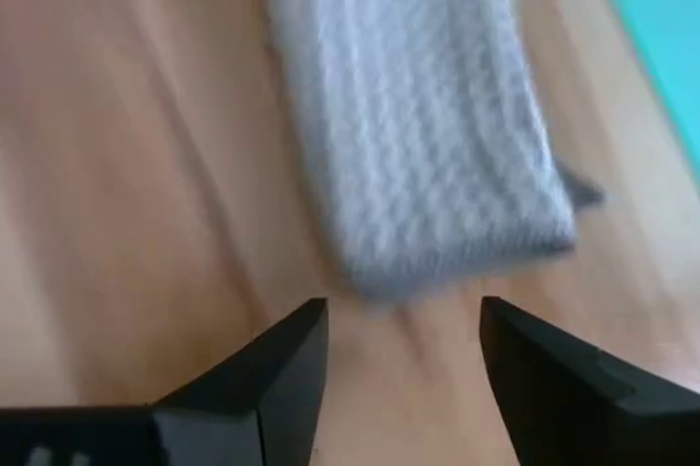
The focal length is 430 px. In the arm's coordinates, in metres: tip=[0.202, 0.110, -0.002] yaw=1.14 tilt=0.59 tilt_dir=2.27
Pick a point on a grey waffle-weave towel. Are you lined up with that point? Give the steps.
Grey waffle-weave towel: pixel (401, 224)
Spot straight below the gripper: (392, 315)
Gap right in the picture ≈ 0.002 m
Gap up in the picture ≈ 0.025 m
Picture right, in the arm's axes = (cos(yaw), sin(yaw)) = (cos(1.14), sin(1.14)) = (0.418, 0.909)
Picture up, in the arm's axes = (-sin(yaw), cos(yaw)) = (-0.909, 0.418)
Move = gap right × picture right + gap up × picture up = 0.002 × (0.418, 0.909) + 0.025 × (-0.909, 0.418) = (-0.022, 0.012) m
New position = tip + move = (0.202, 0.110) + (-0.022, 0.012) = (0.180, 0.122) m
Length of the move = √((-0.022)² + 0.012²) = 0.025 m
Lined up (within 0.02 m)? 0.025 ≥ 0.02, so no
